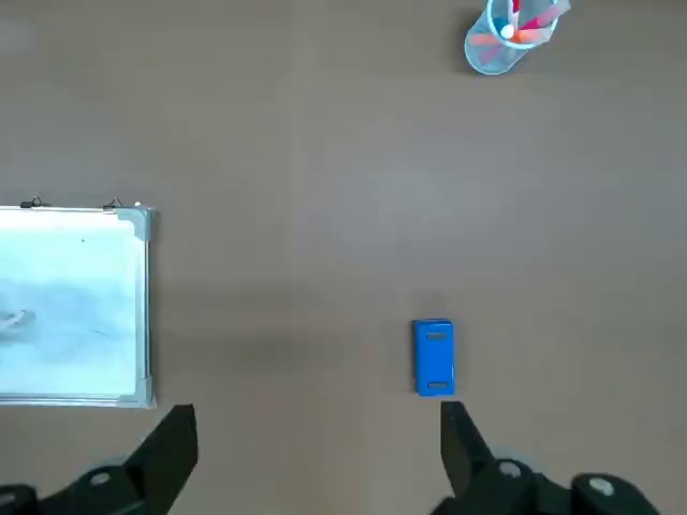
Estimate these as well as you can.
Q: Can you estimate how wide the blue eraser near 433,335 actually is in inches? Answer in JSON.
A: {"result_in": 2.2}
Q: Quick question, how long is the blue eraser near 433,335 in inches? Answer in JSON.
A: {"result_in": 4.4}
Q: Camera-to-blue eraser near 433,335 range in inches? Answer in JSON.
A: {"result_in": 23.4}
